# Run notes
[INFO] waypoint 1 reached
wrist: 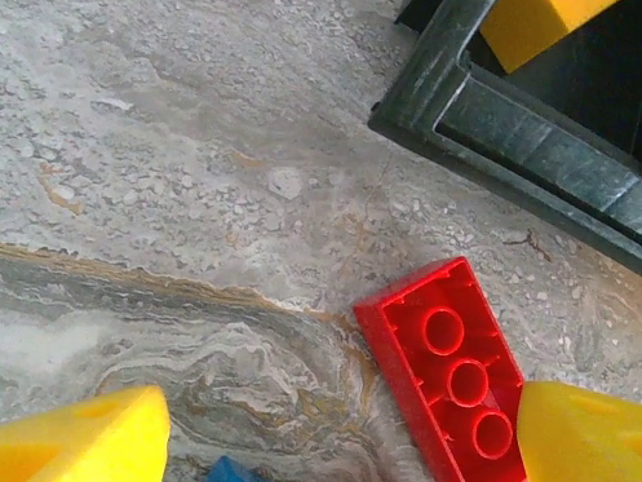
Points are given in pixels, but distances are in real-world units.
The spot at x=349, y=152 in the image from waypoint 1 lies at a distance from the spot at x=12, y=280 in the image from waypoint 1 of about 102 mm.
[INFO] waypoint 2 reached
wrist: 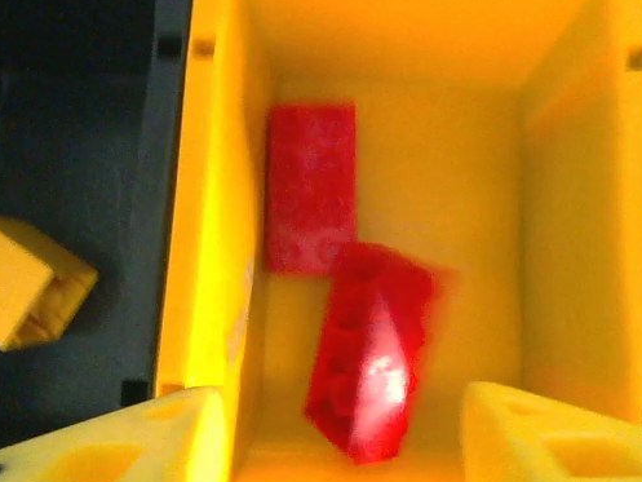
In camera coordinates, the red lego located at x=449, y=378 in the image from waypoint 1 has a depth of 140 mm.
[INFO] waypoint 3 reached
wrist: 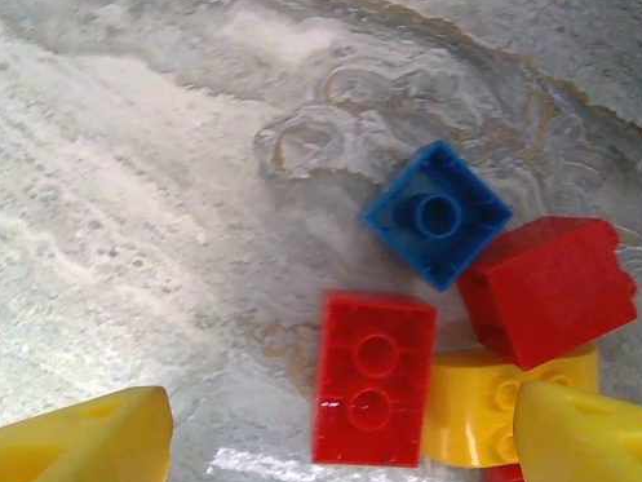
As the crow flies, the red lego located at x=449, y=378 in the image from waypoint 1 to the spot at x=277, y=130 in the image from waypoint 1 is 89 mm.
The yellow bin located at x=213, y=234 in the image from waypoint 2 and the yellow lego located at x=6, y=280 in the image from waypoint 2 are 92 mm apart.
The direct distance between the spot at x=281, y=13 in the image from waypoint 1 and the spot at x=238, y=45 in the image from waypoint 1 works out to 19 mm.
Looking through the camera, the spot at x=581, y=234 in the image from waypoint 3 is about 142 mm away.
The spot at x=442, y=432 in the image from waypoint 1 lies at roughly 145 mm from the camera.
